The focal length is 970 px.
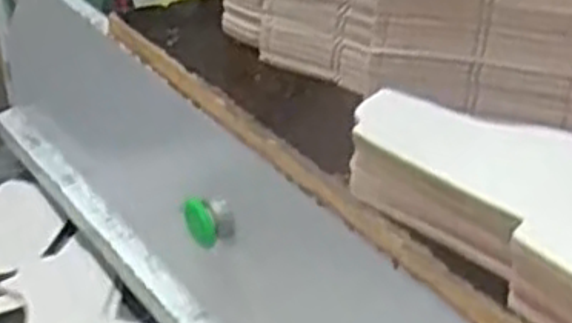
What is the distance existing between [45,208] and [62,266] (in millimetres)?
92

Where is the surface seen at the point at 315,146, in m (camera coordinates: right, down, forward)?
(0.021, -0.010, 0.677)

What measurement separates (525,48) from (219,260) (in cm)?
39.7

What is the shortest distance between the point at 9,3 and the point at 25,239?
259 mm

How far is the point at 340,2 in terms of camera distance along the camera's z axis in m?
0.68

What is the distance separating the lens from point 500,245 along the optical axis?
1.571 ft

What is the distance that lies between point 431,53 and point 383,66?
0.103ft

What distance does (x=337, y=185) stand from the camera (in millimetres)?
573

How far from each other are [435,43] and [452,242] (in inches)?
5.75

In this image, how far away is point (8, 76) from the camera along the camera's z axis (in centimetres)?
113.6

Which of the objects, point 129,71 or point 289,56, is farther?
point 129,71

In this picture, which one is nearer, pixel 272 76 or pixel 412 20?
pixel 412 20

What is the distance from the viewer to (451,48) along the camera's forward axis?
597 millimetres

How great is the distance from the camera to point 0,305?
946mm

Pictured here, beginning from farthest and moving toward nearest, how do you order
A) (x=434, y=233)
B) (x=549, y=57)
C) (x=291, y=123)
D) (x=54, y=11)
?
(x=54, y=11) → (x=291, y=123) → (x=549, y=57) → (x=434, y=233)

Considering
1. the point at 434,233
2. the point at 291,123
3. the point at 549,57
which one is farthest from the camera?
the point at 291,123

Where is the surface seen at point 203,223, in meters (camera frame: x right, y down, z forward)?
(-0.060, 0.046, 0.717)

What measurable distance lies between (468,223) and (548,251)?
68 millimetres

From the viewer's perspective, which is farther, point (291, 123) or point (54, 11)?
point (54, 11)

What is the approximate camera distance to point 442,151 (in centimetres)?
52.6

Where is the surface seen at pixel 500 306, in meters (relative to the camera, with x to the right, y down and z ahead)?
(0.106, 0.072, 0.481)

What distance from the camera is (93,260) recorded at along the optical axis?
988mm

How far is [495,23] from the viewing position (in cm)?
58.4
